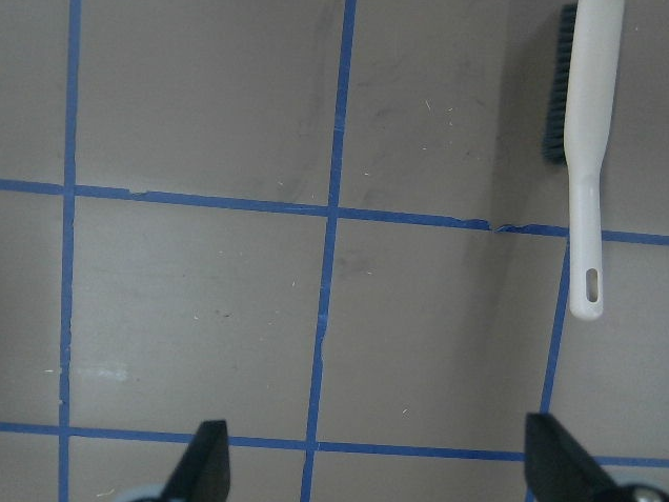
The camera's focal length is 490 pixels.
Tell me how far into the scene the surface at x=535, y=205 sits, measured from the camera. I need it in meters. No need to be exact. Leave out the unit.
0.47
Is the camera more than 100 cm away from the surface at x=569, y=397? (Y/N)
N
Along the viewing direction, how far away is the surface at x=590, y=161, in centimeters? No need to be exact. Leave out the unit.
41
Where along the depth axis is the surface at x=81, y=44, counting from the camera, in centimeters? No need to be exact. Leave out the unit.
43
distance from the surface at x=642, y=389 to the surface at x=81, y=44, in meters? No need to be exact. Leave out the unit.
0.64
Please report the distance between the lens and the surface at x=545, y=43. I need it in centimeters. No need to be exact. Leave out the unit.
45
